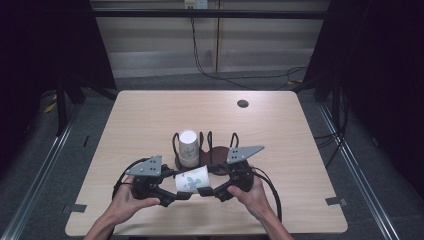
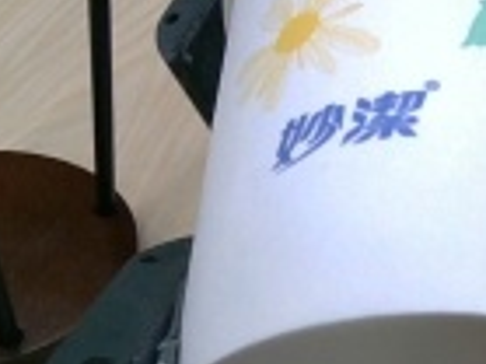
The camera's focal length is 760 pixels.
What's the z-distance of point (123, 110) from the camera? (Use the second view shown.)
approx. 35.8 cm
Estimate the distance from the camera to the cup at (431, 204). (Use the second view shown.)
approx. 5.6 cm
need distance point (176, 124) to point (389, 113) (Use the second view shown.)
approx. 29.3 cm
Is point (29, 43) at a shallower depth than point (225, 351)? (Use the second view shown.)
no
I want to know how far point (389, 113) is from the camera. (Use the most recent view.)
approx. 6.2 cm
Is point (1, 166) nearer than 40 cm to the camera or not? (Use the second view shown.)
yes
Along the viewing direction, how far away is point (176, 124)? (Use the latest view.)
approx. 35.2 cm
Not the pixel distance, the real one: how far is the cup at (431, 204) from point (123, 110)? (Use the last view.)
approx. 31.1 cm
